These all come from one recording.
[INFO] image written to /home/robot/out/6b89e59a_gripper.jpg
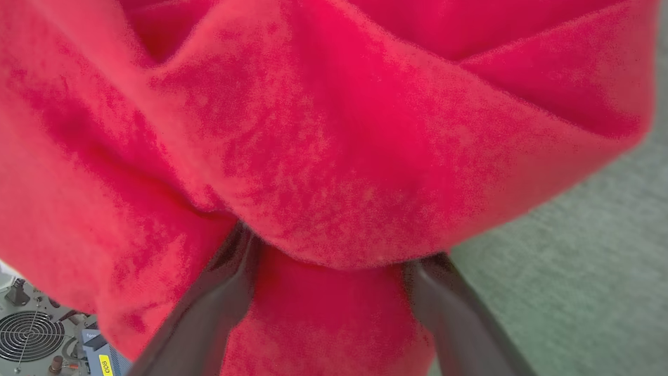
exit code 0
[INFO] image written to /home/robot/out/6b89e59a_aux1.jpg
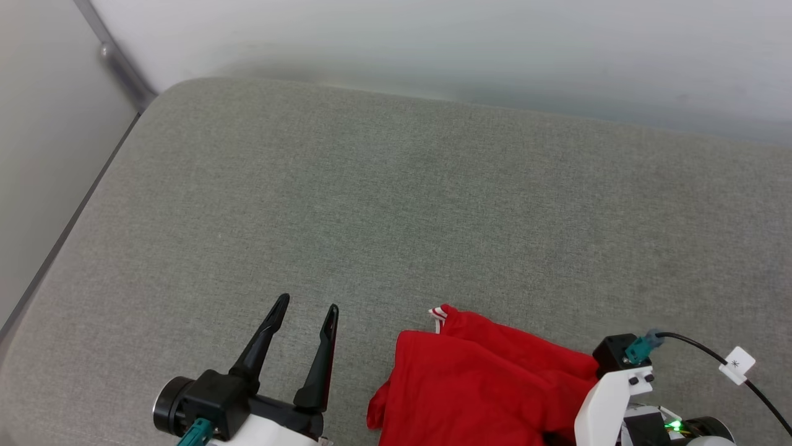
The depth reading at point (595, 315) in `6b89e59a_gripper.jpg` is 88 mm.
